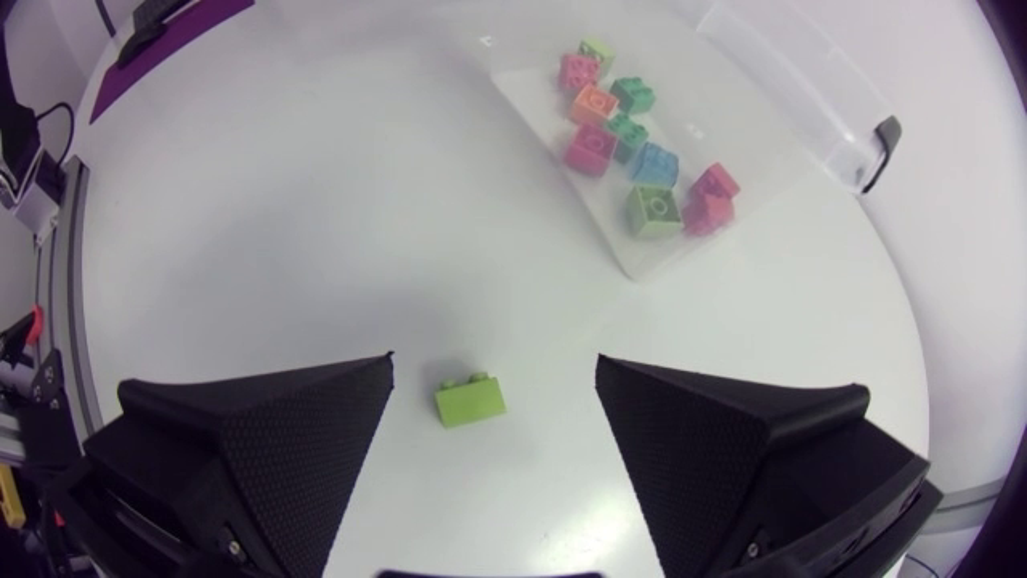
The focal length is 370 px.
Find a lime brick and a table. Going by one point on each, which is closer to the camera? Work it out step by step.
Lime brick: pixel (470, 397), depth ≈ 16.8 cm
Table: pixel (289, 209), depth ≈ 23.0 cm
Depths: 16.8 < 23.0
Closer: lime brick
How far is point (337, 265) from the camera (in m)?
0.218
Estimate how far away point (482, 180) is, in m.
0.256
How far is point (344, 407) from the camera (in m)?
0.076
